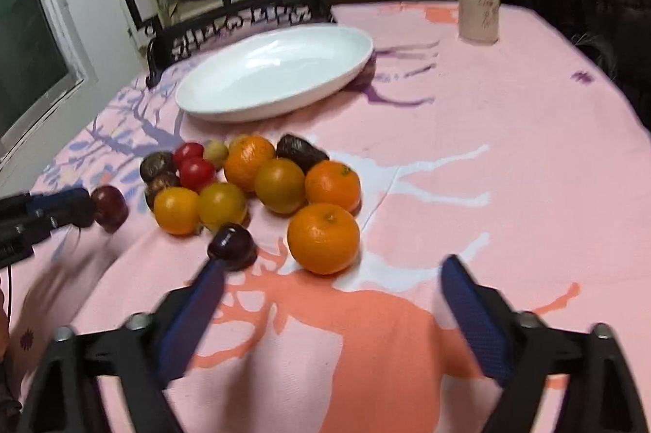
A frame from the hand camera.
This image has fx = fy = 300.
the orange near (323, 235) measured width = 4 cm
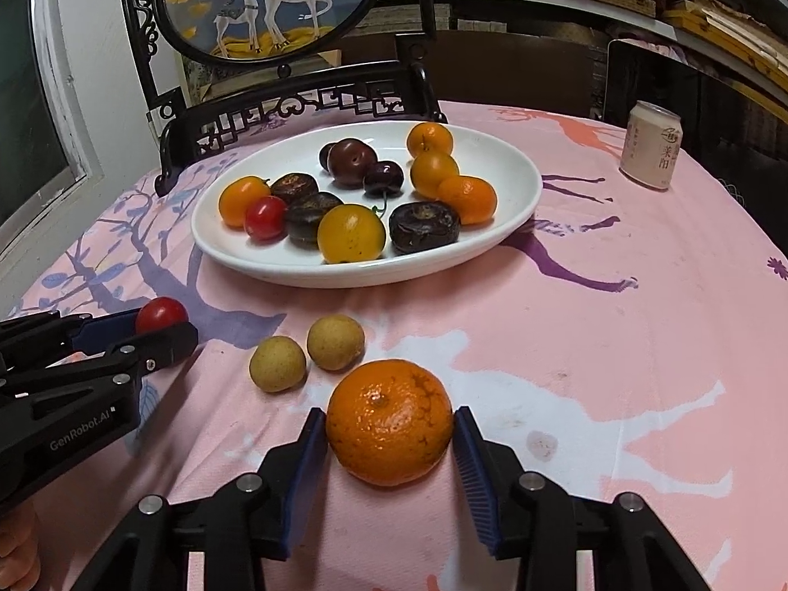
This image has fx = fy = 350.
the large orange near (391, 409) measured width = 4 cm
